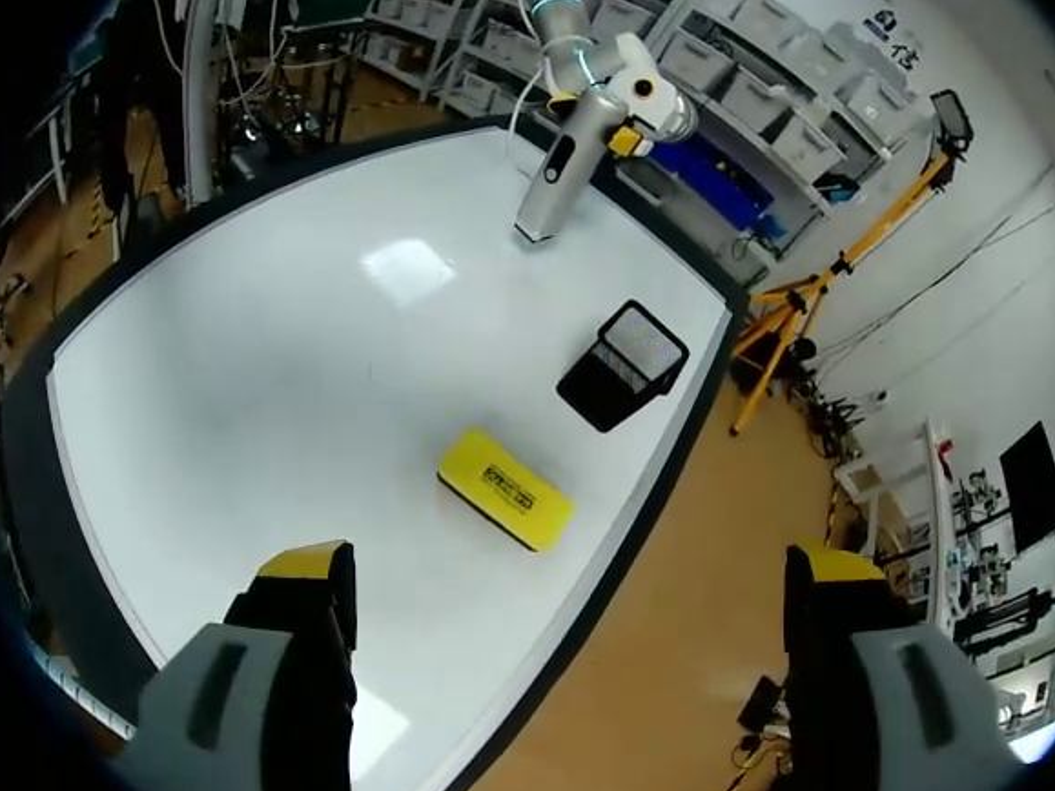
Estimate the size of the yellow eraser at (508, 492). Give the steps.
Physical size ≈ 10.8 cm
Edges: (452, 448), (559, 533)
Size in the image = sqrt((559 - 452)^2 + (533 - 448)^2) = 137 px
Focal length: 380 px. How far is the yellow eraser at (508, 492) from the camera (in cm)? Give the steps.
Distance = focal length * physical size / size in the image = 380 * 10.8 / 137 = 30.0 cm
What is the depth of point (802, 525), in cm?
162.8
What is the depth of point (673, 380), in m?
0.324
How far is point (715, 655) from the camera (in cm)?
109.4
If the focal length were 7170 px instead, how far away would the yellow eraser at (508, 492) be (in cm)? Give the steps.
Distance = focal length * physical size / size in the image = 7170 * 10.8 / 137 = 565.2 cm
